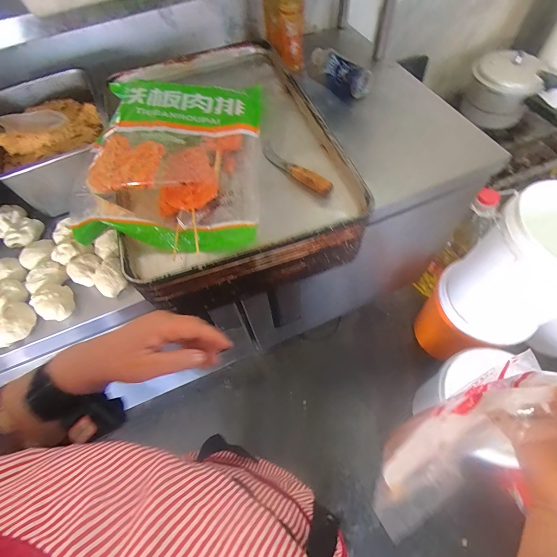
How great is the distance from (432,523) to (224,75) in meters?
1.477

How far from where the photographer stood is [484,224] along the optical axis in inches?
42.52

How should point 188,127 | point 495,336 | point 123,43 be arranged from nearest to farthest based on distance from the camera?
point 188,127
point 123,43
point 495,336

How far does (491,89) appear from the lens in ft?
4.342

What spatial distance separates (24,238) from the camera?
681mm

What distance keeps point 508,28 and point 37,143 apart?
6.608ft

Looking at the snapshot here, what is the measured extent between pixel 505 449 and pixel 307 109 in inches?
25.17

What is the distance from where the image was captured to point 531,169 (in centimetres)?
141.5

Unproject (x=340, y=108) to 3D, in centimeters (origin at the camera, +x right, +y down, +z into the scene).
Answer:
(18.7, -51.7, 94.6)

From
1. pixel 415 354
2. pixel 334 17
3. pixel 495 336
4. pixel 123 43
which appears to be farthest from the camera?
pixel 415 354

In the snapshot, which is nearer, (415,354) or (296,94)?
(296,94)

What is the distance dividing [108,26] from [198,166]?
0.445 meters

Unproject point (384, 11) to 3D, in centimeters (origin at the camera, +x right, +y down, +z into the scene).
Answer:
(31.5, -79.1, 92.5)

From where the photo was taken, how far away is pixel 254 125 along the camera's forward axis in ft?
2.017

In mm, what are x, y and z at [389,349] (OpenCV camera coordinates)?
(489, 312, 1376)

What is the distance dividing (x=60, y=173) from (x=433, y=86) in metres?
1.657

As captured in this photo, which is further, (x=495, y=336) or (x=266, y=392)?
(x=266, y=392)

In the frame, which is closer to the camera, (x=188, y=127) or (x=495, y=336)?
(x=188, y=127)

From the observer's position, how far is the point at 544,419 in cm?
27.3

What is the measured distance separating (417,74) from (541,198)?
911 millimetres

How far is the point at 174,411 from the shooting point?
120.6cm

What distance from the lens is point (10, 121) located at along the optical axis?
1.899ft

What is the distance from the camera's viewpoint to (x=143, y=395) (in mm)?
1083
